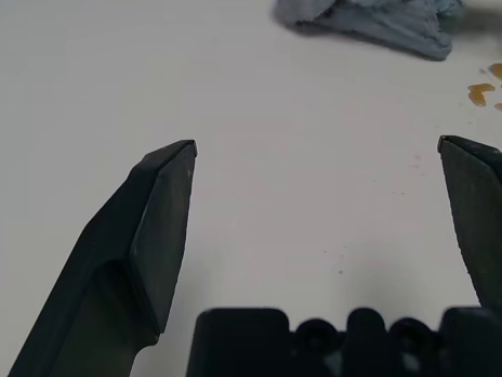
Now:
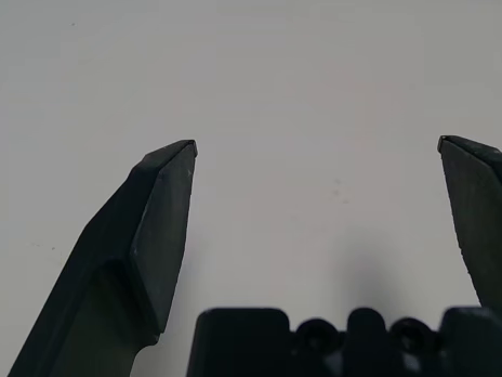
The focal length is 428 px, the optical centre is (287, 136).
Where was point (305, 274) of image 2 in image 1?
[403, 266]
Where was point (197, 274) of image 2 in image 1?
[301, 250]
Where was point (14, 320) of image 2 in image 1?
hidden
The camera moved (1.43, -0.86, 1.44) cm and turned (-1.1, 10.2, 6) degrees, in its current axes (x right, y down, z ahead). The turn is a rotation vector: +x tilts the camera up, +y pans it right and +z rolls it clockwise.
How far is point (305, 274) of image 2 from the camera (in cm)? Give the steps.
In image 1: (403, 266)
Lens distortion: small
With the camera's turn undone = (403, 266) rotated by (1.1, -10.2, -6) degrees = (336, 244)
Parallax in x = 336 - 305 = 31 px
Pixels from centre = 336 - 287 = 49 px
Depth = (focal length * move right - pixels from centre * move ahead) / parallax = (428 * 1.43 - 49 * 1.44) / 31 = (612.04 - 70.56) / 31 = 541.48 / 31 = 17.5 cm
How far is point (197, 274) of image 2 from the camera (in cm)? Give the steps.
In image 1: (301, 250)
Lens distortion: small
With the camera's turn undone = (301, 250) rotated by (1.1, -10.2, -6) degrees = (236, 244)
Parallax in x = 236 - 197 = 39 px
Pixels from centre = 236 - 287 = -51 px
Depth = (focal length * move right - pixels from centre * move ahead) / parallax = (428 * 1.43 - (-51) * 1.44) / 39 = (612.04 - (-73.44)) / 39 = 685.48 / 39 = 17.6 cm
